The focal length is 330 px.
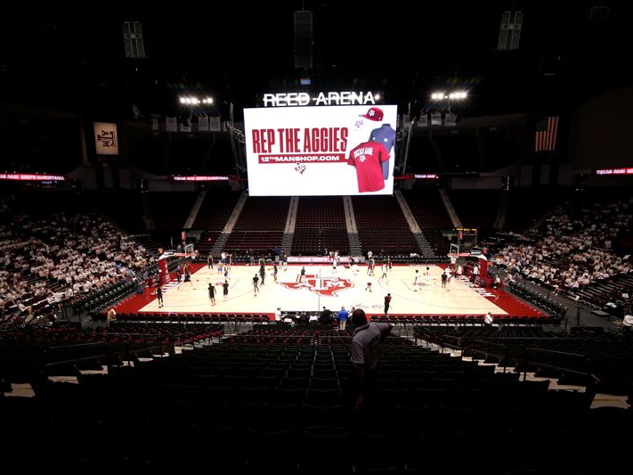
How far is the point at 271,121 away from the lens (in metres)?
27.0

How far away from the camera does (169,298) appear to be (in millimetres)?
23471

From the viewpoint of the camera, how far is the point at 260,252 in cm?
3647

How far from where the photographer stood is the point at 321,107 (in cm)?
2620

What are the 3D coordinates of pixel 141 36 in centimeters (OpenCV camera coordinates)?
(-774, -884, 1434)

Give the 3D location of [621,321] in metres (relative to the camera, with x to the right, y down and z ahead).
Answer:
(17.43, 4.78, 19.15)

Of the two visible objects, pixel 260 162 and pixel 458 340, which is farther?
pixel 260 162

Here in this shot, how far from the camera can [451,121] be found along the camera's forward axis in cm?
3028

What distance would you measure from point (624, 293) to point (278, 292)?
73.2ft

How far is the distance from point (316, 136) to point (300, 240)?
14004 millimetres

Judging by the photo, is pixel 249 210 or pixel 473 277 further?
pixel 249 210

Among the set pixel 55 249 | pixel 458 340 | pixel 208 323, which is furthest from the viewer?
pixel 55 249

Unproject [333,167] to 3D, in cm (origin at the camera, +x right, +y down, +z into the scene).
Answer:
(142, -596, 2788)

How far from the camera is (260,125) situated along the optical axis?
89.3 feet

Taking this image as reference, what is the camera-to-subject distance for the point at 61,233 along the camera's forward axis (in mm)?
30227

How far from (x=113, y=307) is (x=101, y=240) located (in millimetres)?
13052

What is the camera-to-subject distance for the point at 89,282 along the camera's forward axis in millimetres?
23181

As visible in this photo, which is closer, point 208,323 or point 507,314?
point 208,323

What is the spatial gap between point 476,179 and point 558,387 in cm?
4400

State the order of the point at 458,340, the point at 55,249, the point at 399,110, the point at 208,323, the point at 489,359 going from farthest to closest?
the point at 399,110 → the point at 55,249 → the point at 208,323 → the point at 458,340 → the point at 489,359

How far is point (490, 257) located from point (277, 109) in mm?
25407

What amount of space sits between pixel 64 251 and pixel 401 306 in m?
27.7

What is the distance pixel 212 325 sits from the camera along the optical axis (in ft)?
55.1
